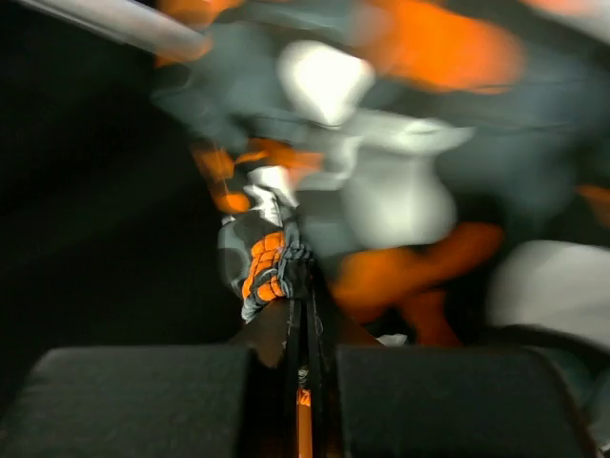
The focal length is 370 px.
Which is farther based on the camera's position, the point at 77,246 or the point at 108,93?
the point at 108,93

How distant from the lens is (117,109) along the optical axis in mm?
237

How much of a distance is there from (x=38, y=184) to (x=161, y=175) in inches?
2.58

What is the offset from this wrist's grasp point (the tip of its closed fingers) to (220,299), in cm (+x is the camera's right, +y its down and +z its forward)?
(-4.7, 1.7, 5.9)

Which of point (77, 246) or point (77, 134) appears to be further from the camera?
point (77, 134)

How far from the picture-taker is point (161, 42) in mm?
220

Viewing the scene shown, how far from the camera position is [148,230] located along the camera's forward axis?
20.7 centimetres

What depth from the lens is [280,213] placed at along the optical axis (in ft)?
0.442

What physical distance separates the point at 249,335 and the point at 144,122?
0.212 metres

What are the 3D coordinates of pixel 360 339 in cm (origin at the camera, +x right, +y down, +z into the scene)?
(1.1, 2.3, 8.2)

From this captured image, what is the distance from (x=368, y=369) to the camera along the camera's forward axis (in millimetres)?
33

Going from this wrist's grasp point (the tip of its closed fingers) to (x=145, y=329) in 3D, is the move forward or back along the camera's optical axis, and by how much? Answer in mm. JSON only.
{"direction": "forward", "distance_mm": 31}

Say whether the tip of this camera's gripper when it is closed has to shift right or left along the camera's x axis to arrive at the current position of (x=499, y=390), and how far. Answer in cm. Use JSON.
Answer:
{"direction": "right", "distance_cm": 1.8}

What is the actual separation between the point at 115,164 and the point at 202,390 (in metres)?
0.221

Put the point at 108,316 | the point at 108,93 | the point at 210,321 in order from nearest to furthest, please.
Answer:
the point at 108,316
the point at 210,321
the point at 108,93

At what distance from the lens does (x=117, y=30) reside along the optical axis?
0.678 feet

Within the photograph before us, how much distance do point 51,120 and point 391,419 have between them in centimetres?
23.9

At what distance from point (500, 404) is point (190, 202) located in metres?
0.224

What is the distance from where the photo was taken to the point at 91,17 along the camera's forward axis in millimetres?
198

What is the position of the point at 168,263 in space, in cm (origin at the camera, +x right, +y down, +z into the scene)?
(-7.7, 1.7, 20.4)

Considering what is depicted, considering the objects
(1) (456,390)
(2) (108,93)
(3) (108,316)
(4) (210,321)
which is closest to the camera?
(1) (456,390)

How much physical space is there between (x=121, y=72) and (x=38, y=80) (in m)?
0.053

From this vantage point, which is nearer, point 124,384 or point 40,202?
point 124,384

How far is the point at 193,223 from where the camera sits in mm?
226

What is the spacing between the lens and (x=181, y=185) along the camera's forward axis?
0.775ft

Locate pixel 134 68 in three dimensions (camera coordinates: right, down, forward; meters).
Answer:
(-0.120, -0.114, 0.255)

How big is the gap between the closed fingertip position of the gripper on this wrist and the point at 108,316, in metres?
0.099
